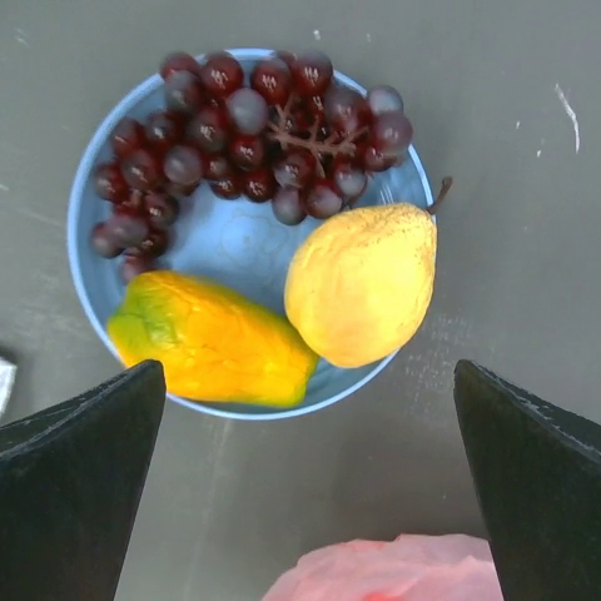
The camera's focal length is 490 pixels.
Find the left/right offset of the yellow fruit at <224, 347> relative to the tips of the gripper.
4.2 cm left
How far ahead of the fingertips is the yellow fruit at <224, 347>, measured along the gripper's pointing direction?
5.6 cm
